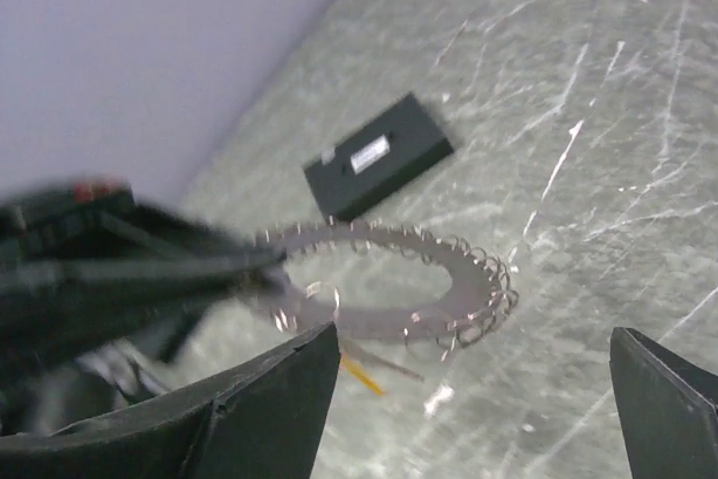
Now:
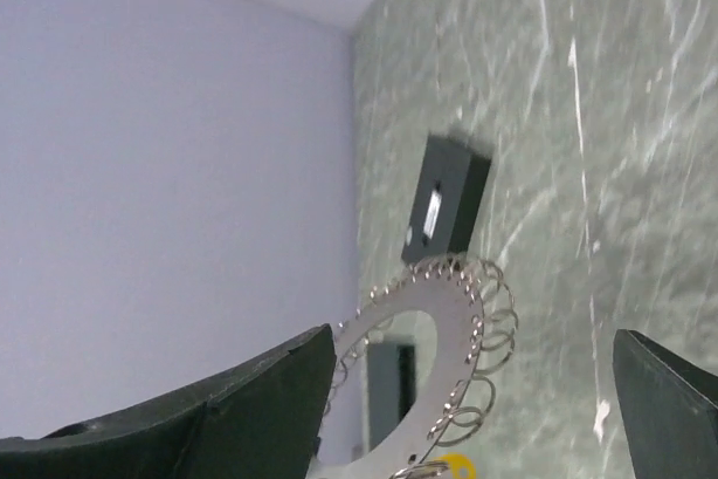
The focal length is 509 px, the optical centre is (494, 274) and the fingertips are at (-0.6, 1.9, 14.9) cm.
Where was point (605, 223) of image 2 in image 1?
[532, 256]
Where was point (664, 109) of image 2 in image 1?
[624, 211]
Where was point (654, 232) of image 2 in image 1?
[568, 285]
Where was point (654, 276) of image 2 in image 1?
[550, 315]
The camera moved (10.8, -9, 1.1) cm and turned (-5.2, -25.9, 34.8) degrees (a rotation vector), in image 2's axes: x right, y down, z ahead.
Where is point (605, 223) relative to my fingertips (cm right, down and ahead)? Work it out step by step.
In image 1: (532, 256)
Lens distortion: small
Without the rotation = (532, 256) rotated by (5.2, 25.9, -34.8) degrees = (739, 109)
Parallax in x = 739 - 605 = 134 px
Pixels from centre = 739 - 494 = 245 px
Depth = (focal length · move right - pixels from centre · move ahead) / parallax = (509 · 10.8 - 245 · 1.1) / 134 = (5497.2 - 269.5) / 134 = 5227.7 / 134 = 39.0 cm
Right of the camera = (x - centre x) · depth / focal length = (605 - 494) · 39.0 / 509 = 8.5 cm
Down from the camera = (y - centre y) · depth / focal length = (223 - 274) · 39.0 / 509 = -3.9 cm
Offset = (right, down, depth) - fingertips = (8.5, -3.9, 39.0) - (-0.6, 1.9, 14.9) = (9.1, -5.8, 24.1) cm
If I closed now, would that point be between the fingertips? no
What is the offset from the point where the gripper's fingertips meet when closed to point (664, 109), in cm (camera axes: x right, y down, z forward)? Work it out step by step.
In image 1: (624, 211)
Lens distortion: small
Without the rotation = (624, 211) rotated by (5.2, 25.9, -34.8) degrees = (814, -15)
Parallax in x = 814 - 664 = 150 px
Pixels from centre = 814 - 494 = 320 px
Depth = (focal length · move right - pixels from centre · move ahead) / parallax = (509 · 10.8 - 320 · 1.1) / 150 = (5497.2 - 352) / 150 = 5145.2 / 150 = 34.3 cm
Right of the camera = (x - centre x) · depth / focal length = (664 - 494) · 34.3 / 509 = 11.5 cm
Down from the camera = (y - centre y) · depth / focal length = (109 - 274) · 34.3 / 509 = -11.1 cm
Offset = (right, down, depth) - fingertips = (11.5, -11.1, 34.3) - (-0.6, 1.9, 14.9) = (12.1, -13.0, 19.4) cm
If I closed now, would that point be between the fingertips? no
